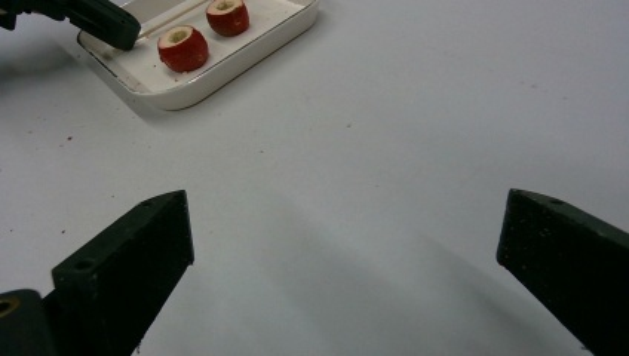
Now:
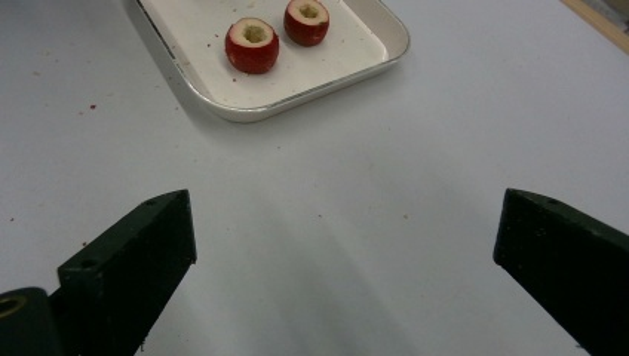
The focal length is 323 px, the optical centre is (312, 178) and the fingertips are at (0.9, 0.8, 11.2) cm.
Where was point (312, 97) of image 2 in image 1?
[241, 62]
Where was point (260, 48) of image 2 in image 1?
[182, 43]
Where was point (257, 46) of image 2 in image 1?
[179, 43]
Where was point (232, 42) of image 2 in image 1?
[160, 49]
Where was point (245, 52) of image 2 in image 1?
[173, 52]
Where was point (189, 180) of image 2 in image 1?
[145, 163]
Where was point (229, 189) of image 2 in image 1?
[178, 158]
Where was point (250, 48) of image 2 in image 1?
[174, 46]
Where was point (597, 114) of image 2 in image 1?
out of view
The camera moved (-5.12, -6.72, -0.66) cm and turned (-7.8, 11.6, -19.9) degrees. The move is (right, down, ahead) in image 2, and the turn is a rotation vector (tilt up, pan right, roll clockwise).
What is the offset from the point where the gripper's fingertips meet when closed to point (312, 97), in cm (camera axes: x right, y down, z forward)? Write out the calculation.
Same point in image 1: (241, 62)
Lens distortion: small
With the camera's turn undone = (241, 62) rotated by (7.8, -11.6, 19.9) degrees = (221, -30)
Shift in y = -30 - 97 = -127 px
Pixels from centre = -30 - 178 = -208 px
Depth = (focal length × move down - pixels from centre × move ahead) / shift = (323 × (-6.72) - (-208) × (-0.66)) / (-127) = (-2170.56 - 137.28) / (-127) = -2307.84 / (-127) = 18.2 cm
Right of the camera = (x - centre x) × depth / focal length = (312 - 312) × 18.2 / 323 = 0.0 cm
Down from the camera = (y - centre y) × depth / focal length = (97 - 178) × 18.2 / 323 = -4.6 cm
Offset = (right, down, depth) - fingertips = (0.0, -4.6, 18.2) - (0.9, 0.8, 11.2) = (-0.9, -5.4, 7.0) cm
If I closed now, would that point be between the fingertips? no
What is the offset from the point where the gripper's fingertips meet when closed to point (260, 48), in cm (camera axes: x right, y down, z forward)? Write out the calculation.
Same point in image 1: (182, 43)
Lens distortion: small
With the camera's turn undone = (182, 43) rotated by (7.8, -11.6, 19.9) degrees = (160, -85)
Shift in y = -85 - 48 = -133 px
Pixels from centre = -85 - 178 = -263 px
Depth = (focal length × move down - pixels from centre × move ahead) / shift = (323 × (-6.72) - (-263) × (-0.66)) / (-133) = (-2170.56 - 173.58) / (-133) = -2344.14 / (-133) = 17.6 cm
Right of the camera = (x - centre x) × depth / focal length = (260 - 312) × 17.6 / 323 = -2.8 cm
Down from the camera = (y - centre y) × depth / focal length = (48 - 178) × 17.6 / 323 = -7.1 cm
Offset = (right, down, depth) - fingertips = (-2.8, -7.1, 17.6) - (0.9, 0.8, 11.2) = (-3.7, -7.9, 6.4) cm
If I closed now, would that point be between the fingertips? no
